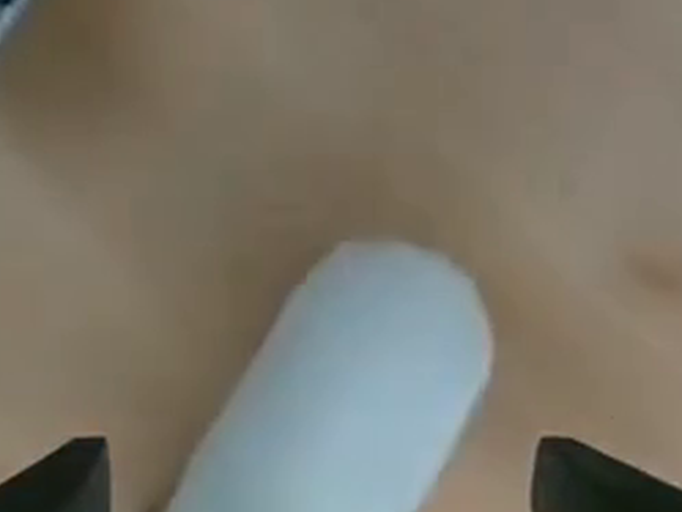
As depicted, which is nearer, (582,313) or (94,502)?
(94,502)

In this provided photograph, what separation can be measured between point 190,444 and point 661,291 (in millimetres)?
80

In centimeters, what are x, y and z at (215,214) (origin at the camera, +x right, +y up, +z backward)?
(-2.1, 0.6, -14.6)

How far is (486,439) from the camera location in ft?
0.480

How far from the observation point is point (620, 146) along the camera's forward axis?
14.2 centimetres

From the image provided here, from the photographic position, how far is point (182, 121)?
0.474 ft

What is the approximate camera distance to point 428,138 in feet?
0.469

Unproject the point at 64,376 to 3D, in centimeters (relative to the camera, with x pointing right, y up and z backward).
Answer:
(-4.8, -2.1, -14.9)

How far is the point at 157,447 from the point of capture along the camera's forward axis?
0.490 ft

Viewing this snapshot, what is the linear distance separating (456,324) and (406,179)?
0.084 ft

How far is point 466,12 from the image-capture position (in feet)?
0.463

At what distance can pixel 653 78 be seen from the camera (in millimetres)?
141

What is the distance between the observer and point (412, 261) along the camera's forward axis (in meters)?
0.137

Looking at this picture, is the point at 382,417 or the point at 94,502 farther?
the point at 382,417

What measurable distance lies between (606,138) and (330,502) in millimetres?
69

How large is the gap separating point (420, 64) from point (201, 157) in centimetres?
3.7

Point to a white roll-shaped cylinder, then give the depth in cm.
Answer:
[302,491], 12.8 cm
